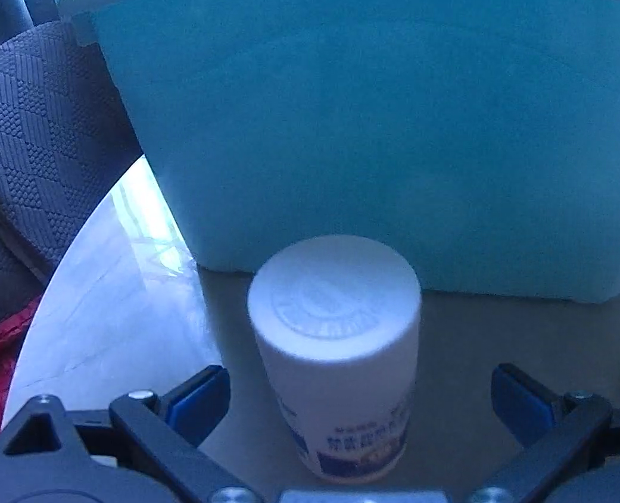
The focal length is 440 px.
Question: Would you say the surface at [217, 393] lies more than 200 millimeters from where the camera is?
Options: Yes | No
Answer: No

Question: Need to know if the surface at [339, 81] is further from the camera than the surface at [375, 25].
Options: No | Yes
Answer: Yes

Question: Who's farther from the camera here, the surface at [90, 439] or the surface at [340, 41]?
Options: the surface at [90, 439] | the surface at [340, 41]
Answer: the surface at [340, 41]

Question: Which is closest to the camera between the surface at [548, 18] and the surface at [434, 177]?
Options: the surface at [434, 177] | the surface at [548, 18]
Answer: the surface at [548, 18]

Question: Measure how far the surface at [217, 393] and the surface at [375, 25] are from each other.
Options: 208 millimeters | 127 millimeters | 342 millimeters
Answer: 127 millimeters

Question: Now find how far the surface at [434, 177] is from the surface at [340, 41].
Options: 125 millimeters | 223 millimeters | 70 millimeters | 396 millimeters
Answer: 70 millimeters

